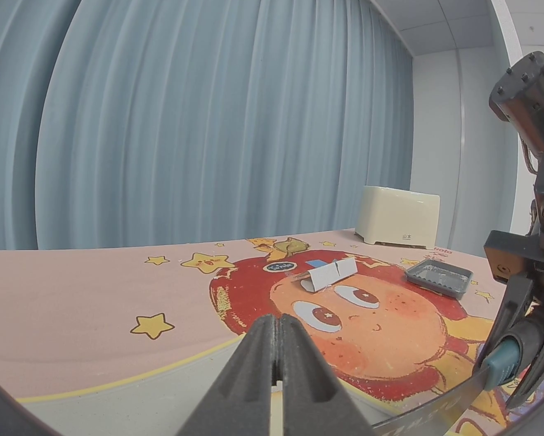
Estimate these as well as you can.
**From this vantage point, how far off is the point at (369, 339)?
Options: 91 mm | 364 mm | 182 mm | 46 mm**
182 mm

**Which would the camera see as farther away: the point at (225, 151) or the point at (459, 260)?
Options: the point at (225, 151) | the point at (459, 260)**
the point at (225, 151)

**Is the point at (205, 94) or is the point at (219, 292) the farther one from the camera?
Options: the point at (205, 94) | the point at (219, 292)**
the point at (205, 94)

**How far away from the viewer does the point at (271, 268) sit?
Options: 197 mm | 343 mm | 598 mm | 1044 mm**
343 mm

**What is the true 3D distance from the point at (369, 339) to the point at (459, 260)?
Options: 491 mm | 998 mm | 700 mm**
491 mm

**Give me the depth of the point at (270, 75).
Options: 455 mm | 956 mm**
956 mm

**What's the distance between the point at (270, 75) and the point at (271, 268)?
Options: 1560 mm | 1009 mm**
1009 mm

